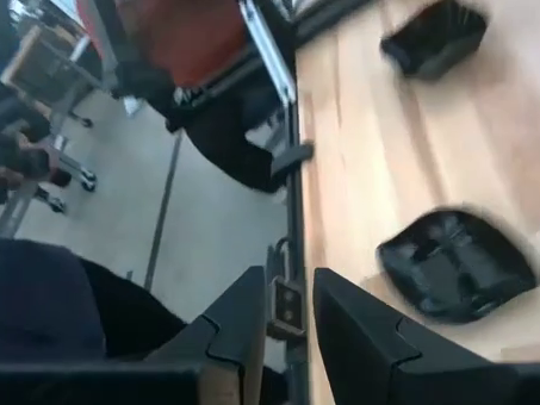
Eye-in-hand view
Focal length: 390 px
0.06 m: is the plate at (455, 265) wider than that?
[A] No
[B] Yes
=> [B] Yes
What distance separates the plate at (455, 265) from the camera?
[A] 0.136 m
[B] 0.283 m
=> [B] 0.283 m
